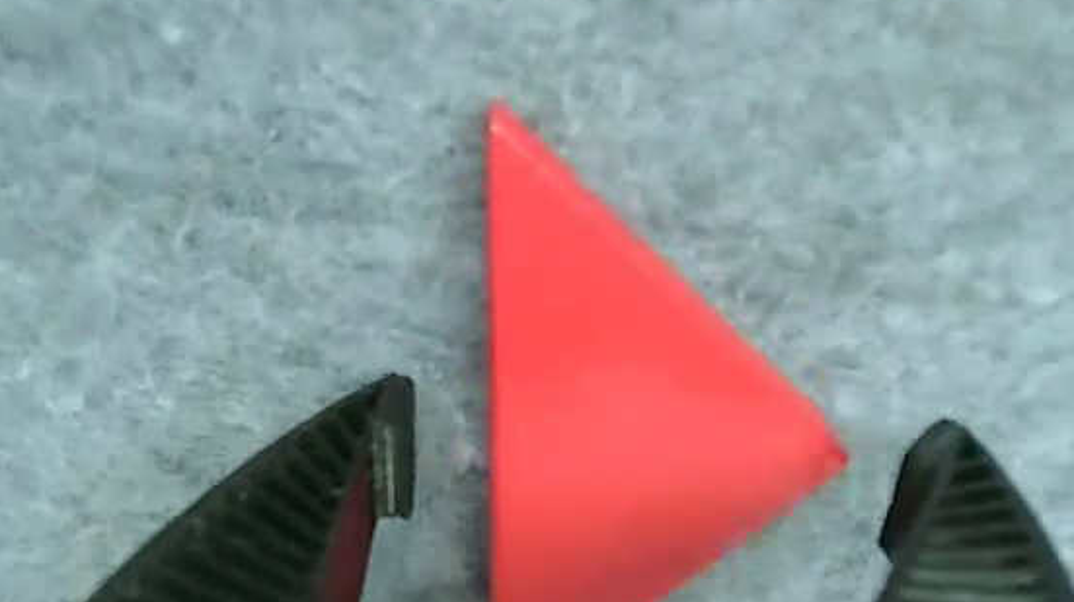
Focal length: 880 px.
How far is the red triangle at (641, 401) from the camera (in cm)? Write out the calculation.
True span: about 4.0 cm
Edges: (491, 403), (805, 400)
Apparent span = sqrt((805 - 491)^2 + (403 - 400)^2) = 314 px
Distance = focal length * true span / apparent span = 880 * 4.0 / 314 = 11.2 cm
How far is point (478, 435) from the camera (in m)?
0.126
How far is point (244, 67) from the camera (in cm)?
10.6
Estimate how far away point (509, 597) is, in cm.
11.7
